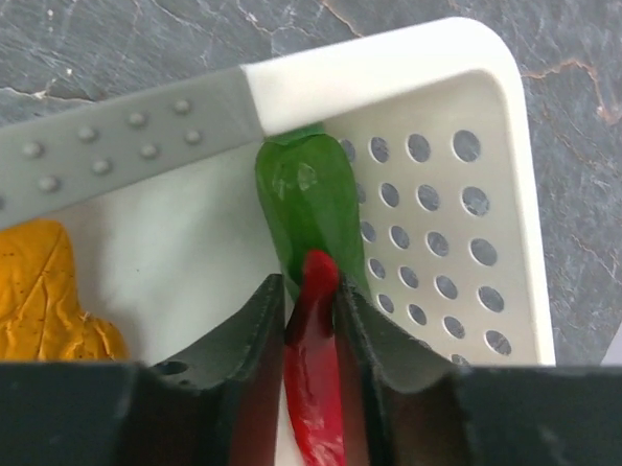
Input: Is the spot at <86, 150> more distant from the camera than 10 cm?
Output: No.
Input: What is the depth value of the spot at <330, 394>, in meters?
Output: Its depth is about 0.132 m.
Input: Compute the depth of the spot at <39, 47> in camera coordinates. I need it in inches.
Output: That's 4.7 in.
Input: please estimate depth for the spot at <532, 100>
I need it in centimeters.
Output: It's roughly 23.6 cm from the lens.
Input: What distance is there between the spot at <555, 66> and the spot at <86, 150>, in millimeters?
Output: Around 257 mm.
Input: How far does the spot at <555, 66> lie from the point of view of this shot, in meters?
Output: That's 0.243 m.
